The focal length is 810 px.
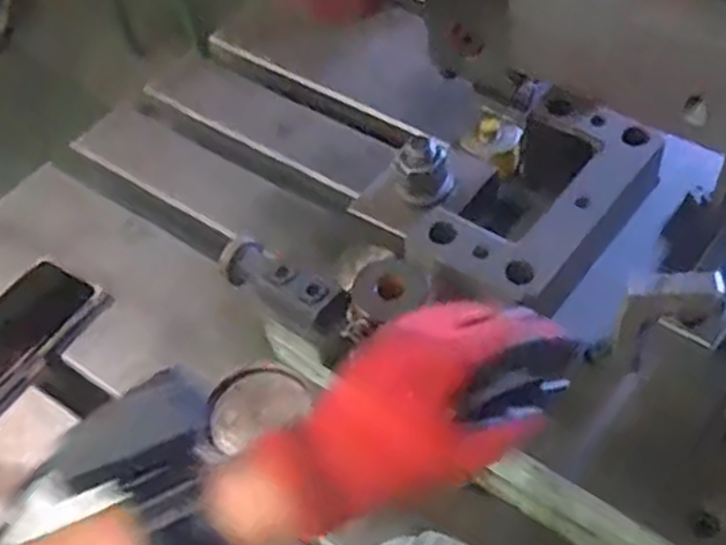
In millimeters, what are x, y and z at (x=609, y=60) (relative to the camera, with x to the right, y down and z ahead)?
(89, -75, 300)

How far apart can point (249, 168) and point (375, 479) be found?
1.669 ft

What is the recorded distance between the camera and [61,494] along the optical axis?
13.98 inches

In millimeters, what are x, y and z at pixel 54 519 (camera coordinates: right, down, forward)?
(-135, 110, 356)

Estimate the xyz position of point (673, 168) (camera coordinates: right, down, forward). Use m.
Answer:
(0.236, -0.076, 0.615)

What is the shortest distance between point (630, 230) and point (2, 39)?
2524mm

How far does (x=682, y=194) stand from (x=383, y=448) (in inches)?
14.34

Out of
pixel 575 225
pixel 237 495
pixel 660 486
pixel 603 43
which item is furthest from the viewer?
pixel 575 225

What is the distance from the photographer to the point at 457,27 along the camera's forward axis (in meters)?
0.45

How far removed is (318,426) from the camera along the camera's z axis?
0.36m

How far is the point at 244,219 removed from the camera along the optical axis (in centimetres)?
82.1

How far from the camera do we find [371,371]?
1.212 ft

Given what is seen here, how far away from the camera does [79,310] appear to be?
71.1cm

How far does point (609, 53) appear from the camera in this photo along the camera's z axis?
298mm

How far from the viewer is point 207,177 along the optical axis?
0.83 meters

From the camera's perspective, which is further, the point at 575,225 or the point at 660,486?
the point at 575,225

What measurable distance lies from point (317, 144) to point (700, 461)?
1.623 ft

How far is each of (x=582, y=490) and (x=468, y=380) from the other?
165 millimetres

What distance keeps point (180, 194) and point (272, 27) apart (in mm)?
196

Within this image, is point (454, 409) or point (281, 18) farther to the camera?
point (281, 18)

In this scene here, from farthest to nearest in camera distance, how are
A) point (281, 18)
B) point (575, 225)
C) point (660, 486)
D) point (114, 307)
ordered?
point (281, 18)
point (114, 307)
point (575, 225)
point (660, 486)

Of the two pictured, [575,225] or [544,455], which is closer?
[544,455]

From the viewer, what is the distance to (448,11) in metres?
0.45
